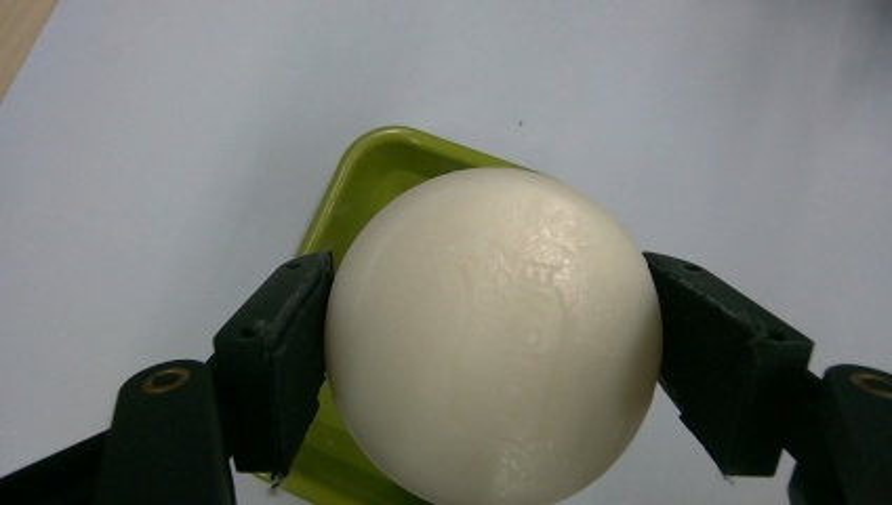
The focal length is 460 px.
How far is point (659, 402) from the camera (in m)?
0.179
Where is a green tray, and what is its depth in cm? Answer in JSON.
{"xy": [398, 156], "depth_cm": 18.0}
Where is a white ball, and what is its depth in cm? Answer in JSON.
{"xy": [493, 350], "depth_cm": 7.5}
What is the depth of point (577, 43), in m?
0.217
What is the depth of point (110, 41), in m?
0.225
